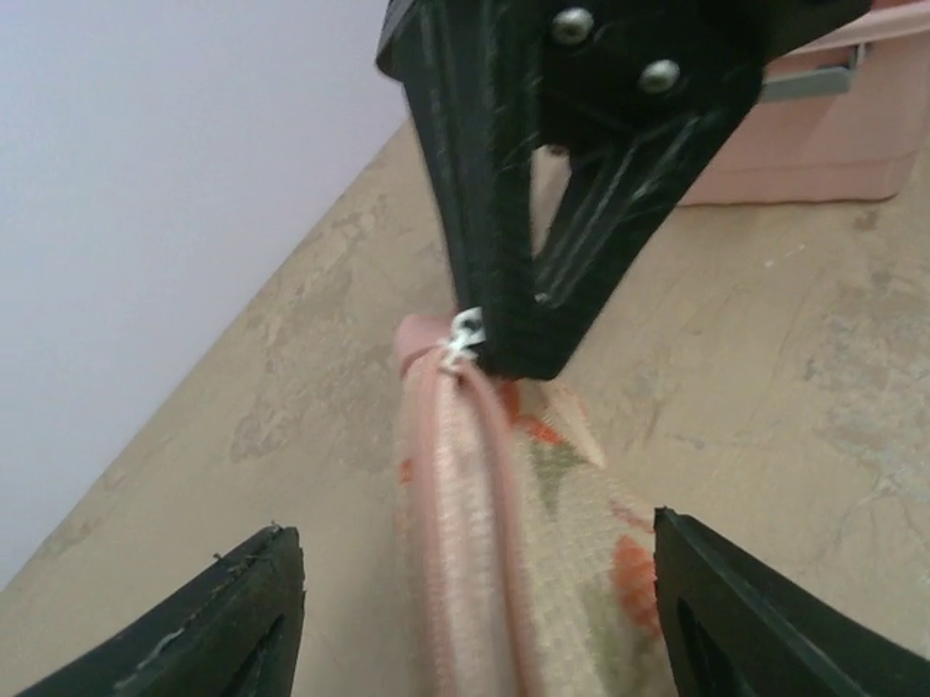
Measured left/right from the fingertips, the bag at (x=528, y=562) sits 0.9 centimeters right.
